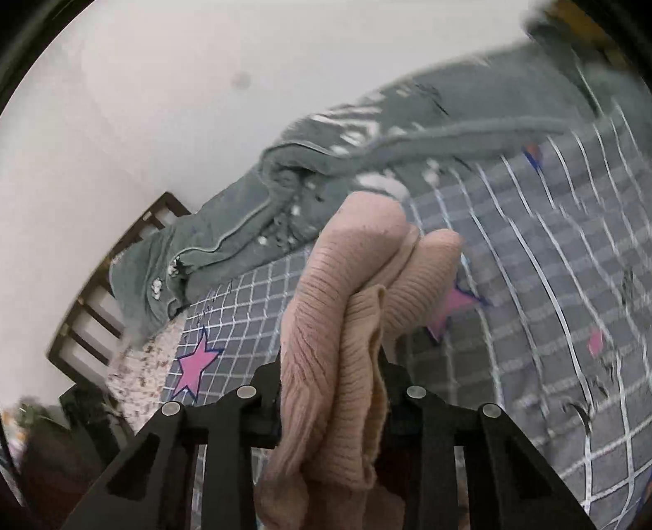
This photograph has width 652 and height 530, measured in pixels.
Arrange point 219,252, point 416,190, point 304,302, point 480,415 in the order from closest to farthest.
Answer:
point 480,415 < point 304,302 < point 416,190 < point 219,252

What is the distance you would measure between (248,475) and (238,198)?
0.62 m

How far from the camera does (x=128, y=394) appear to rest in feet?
1.78

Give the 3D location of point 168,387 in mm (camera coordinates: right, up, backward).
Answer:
(-362, -271, -450)

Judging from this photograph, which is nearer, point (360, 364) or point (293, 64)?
point (360, 364)

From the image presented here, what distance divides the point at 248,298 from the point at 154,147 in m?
0.97

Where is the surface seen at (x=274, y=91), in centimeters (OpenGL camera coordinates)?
(-16.9, 56.0, -67.3)

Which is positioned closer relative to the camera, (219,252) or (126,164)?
(219,252)

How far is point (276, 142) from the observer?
455 millimetres

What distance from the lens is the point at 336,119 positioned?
498 millimetres

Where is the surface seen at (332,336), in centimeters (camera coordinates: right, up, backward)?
(0.2, -2.5, -8.7)

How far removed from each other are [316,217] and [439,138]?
25.6cm

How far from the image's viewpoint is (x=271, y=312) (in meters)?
0.44

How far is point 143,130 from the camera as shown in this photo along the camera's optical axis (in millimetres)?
828

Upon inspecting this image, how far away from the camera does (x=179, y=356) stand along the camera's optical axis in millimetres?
509

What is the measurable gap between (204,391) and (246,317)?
16.3cm

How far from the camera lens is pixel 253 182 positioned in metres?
0.56

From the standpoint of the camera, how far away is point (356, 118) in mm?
470

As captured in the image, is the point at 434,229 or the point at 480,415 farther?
the point at 434,229

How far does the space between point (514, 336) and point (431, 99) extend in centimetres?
40.9

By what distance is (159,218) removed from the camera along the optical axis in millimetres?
1031

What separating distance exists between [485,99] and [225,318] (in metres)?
0.63

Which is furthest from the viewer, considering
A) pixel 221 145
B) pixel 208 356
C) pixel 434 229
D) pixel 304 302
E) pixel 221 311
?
pixel 221 145
